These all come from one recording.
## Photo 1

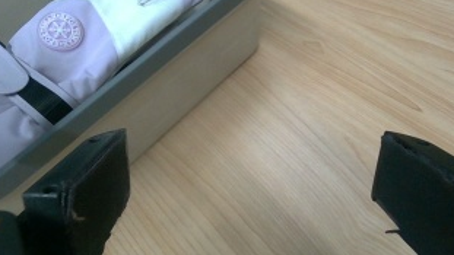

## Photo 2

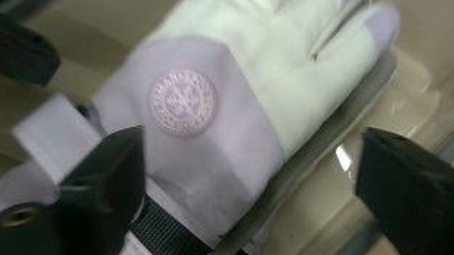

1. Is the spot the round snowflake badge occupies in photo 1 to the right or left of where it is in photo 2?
left
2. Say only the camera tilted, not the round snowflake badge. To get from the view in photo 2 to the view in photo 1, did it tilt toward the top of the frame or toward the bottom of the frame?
toward the bottom of the frame
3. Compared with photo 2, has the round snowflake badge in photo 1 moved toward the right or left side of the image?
left
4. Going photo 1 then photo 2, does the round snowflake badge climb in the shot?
no
